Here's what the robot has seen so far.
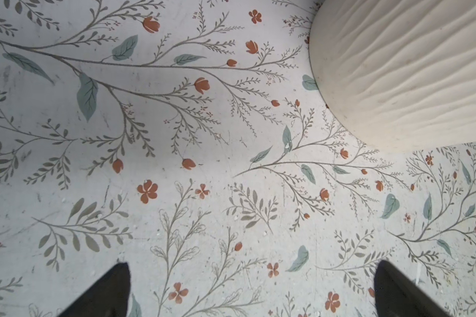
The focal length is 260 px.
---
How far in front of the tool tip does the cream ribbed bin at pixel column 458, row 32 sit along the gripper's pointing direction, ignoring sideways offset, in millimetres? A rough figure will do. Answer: 109 mm.
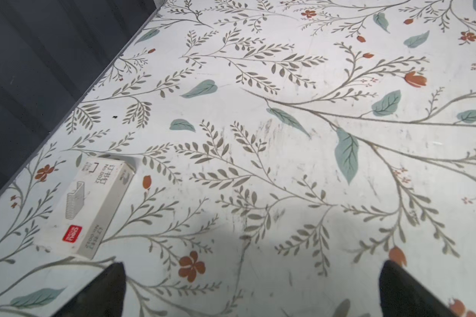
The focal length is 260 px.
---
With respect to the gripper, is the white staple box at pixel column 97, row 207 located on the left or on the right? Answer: Left.
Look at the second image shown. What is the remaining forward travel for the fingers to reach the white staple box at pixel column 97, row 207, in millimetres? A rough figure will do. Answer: 57 mm.
